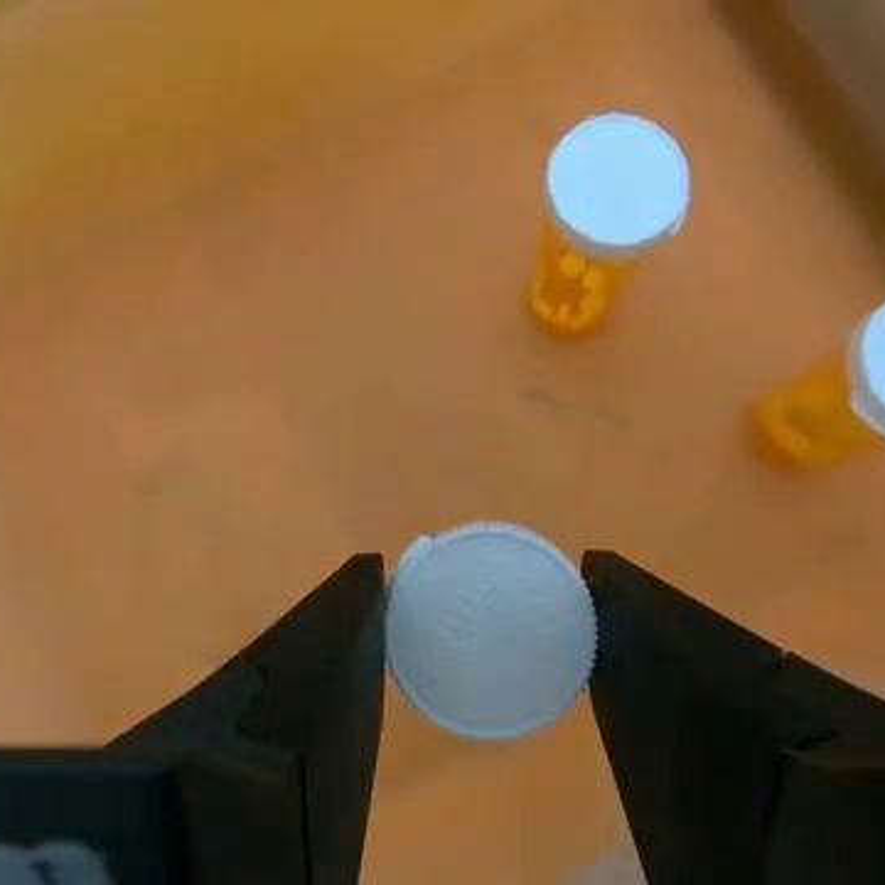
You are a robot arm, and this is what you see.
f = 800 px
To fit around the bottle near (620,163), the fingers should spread 2.2 cm.
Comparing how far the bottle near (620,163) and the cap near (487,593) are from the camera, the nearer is the cap.
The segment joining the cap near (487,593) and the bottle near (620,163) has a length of 8.9 cm.
